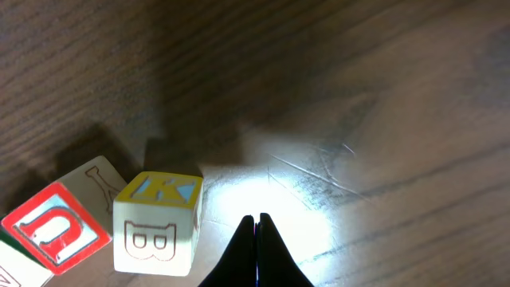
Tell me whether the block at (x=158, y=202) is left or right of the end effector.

left

